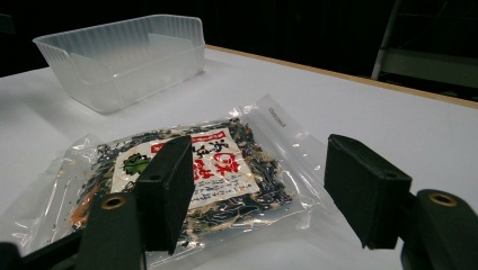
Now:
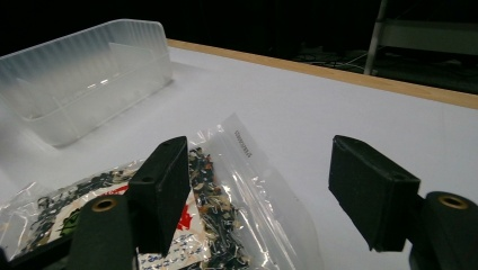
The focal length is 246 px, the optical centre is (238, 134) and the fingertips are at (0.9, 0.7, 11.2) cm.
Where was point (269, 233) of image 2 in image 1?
[307, 179]
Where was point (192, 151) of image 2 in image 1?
[231, 120]
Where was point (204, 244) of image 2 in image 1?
[253, 182]
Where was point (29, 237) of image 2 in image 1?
[93, 173]
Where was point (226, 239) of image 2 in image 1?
[271, 179]
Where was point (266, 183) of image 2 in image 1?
[302, 145]
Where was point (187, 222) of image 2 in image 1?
[235, 167]
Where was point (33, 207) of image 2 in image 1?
[93, 151]
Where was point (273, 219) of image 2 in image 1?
[309, 170]
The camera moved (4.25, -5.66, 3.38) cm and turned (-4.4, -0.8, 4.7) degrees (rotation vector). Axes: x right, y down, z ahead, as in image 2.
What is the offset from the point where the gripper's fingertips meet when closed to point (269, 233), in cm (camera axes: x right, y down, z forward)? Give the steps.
Same point in image 1: (307, 179)
Lens distortion: small
Corrected for the turn = (307, 179) rotated by (4.4, 0.8, -4.7) degrees = (313, 154)
Parallax in y = 154 - 233 = -79 px
Pixels from centre = 154 - 134 = 20 px
Depth = (focal length * move down - pixels from centre * move ahead) / parallax = (246 * (-5.66) - 20 * 3.38) / (-79) = (-1392.36 - 67.6) / (-79) = -1459.96 / (-79) = 18.5 cm
Right of the camera = (x - centre x) * depth / focal length = (269 - 238) * 18.5 / 246 = 2.3 cm
Down from the camera = (y - centre y) * depth / focal length = (233 - 134) * 18.5 / 246 = 7.4 cm
From the fingertips = (right, down, depth) - fingertips = (2.3, 7.4, 18.5) - (0.9, 0.7, 11.2) = (1.4, 6.7, 7.3) cm
Between the fingers? no
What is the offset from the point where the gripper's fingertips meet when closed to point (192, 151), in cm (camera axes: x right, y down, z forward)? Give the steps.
Same point in image 1: (231, 120)
Lens distortion: small
Corrected for the turn = (231, 120) rotated by (4.4, 0.8, -4.7) degrees = (232, 101)
Parallax in y = 101 - 151 = -50 px
Pixels from centre = 101 - 134 = -33 px
Depth = (focal length * move down - pixels from centre * move ahead) / parallax = (246 * (-5.66) - (-33) * 3.38) / (-50) = (-1392.36 - (-111.54)) / (-50) = -1280.82 / (-50) = 25.6 cm
Right of the camera = (x - centre x) * depth / focal length = (192 - 238) * 25.6 / 246 = -4.8 cm
Down from the camera = (y - centre y) * depth / focal length = (151 - 134) * 25.6 / 246 = 1.8 cm
From the fingertips = (right, down, depth) - fingertips = (-4.8, 1.8, 25.6) - (0.9, 0.7, 11.2) = (-5.7, 1.1, 14.4) cm
Between the fingers? no
